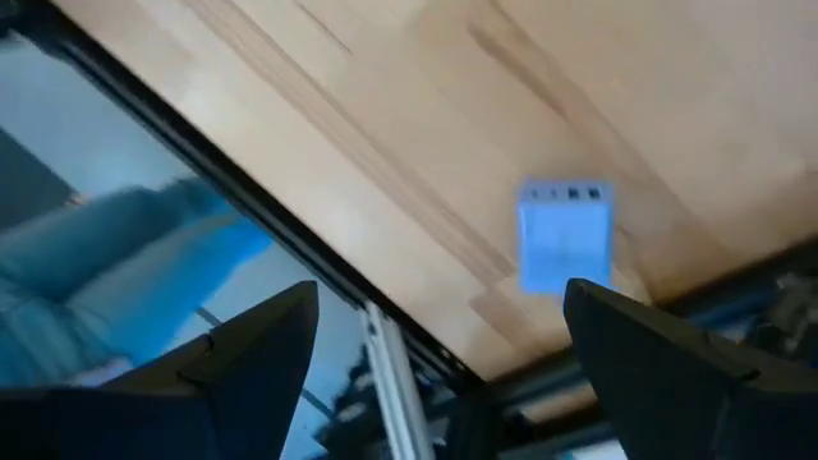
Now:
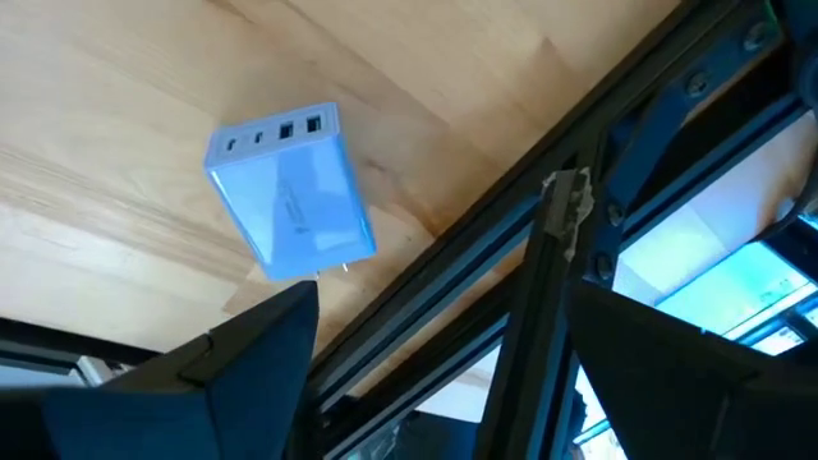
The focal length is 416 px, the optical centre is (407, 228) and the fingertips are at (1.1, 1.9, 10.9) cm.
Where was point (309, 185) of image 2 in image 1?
[578, 235]
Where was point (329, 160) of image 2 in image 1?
[597, 222]
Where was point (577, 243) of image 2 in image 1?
[800, 338]
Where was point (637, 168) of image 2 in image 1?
out of view
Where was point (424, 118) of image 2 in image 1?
[677, 208]
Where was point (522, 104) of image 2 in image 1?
[774, 216]
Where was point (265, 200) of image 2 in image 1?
[544, 235]
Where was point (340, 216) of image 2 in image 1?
[590, 263]
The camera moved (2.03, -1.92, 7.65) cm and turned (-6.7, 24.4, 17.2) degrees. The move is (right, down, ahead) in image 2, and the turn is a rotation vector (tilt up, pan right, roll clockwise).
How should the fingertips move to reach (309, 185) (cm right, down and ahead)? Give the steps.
Match in image 1: (578, 235)
Lens distortion: small
Corrected for the turn = (578, 235) rotated by (6.7, -24.4, -17.2) degrees = (383, 165)
Shift in x = 383 − 309 = 74 px
Pixels from centre = 383 − 407 = -24 px
Depth = (focal length × move right − pixels from centre × move ahead) / shift = (416 × 2.03 − (-24) × 7.65) / 74 = (844.48 − (-183.6)) / 74 = 1028.08 / 74 = 13.9 cm
Right of the camera = (x − centre x) × depth / focal length = (309 − 407) × 13.9 / 416 = -3.3 cm
Down from the camera = (y − centre y) × depth / focal length = (185 − 228) × 13.9 / 416 = -1.4 cm
From the fingertips = (right, down, depth) − fingertips = (-3.3, -1.4, 13.9) − (1.1, 1.9, 10.9) = (-4.4, -3.3, 3.0) cm
Would the fingertips close on that exact spot? no
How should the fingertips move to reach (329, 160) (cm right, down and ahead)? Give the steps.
Match in image 1: (597, 222)
Lens distortion: small
Corrected for the turn = (597, 222) rotated by (6.7, -24.4, -17.2) degrees = (395, 149)
Shift in x = 395 − 329 = 66 px
Pixels from centre = 395 − 407 = -12 px
Depth = (focal length × move right − pixels from centre × move ahead) / shift = (416 × 2.03 − (-12) × 7.65) / 66 = (844.48 − (-91.8)) / 66 = 936.28 / 66 = 14.2 cm
Right of the camera = (x − centre x) × depth / focal length = (329 − 407) × 14.2 / 416 = -2.7 cm
Down from the camera = (y − centre y) × depth / focal length = (160 − 228) × 14.2 / 416 = -2.3 cm
From the fingertips = (right, down, depth) − fingertips = (-2.7, -2.3, 14.2) − (1.1, 1.9, 10.9) = (-3.8, -4.2, 3.3) cm
Would the fingertips close on that exact spot? no
